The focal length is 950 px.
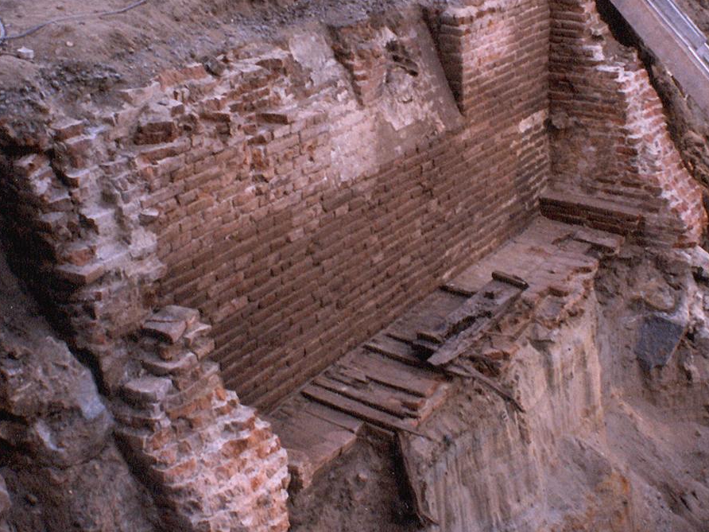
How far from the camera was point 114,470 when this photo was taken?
4.12 meters

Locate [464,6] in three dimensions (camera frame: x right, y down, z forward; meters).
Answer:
(0.74, -1.75, 6.37)

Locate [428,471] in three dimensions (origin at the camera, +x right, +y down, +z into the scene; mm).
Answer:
(404, 1129, 5261)

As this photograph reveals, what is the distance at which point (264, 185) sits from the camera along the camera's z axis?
196 inches

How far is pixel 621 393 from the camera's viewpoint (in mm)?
7236

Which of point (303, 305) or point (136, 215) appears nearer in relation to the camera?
point (136, 215)

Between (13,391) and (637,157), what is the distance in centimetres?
514

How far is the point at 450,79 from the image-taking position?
6.43m

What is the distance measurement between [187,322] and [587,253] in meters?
3.79

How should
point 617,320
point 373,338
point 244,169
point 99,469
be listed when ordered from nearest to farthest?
point 99,469 → point 244,169 → point 373,338 → point 617,320

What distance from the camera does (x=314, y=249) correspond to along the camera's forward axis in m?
5.38

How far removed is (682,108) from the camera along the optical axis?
8.19m

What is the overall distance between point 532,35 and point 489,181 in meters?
1.28

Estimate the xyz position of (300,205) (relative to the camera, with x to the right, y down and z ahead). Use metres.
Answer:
(-0.29, -0.33, 5.23)

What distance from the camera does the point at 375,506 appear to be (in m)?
5.19

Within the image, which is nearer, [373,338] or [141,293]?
[141,293]

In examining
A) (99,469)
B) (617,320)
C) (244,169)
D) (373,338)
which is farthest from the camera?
(617,320)

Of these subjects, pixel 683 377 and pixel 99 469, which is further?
pixel 683 377

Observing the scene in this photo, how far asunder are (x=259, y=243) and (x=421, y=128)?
165 centimetres

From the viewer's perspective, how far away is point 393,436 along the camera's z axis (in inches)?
201

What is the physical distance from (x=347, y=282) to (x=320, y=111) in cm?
103

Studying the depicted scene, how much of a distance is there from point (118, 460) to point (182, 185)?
128 centimetres

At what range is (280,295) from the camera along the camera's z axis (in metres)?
5.18
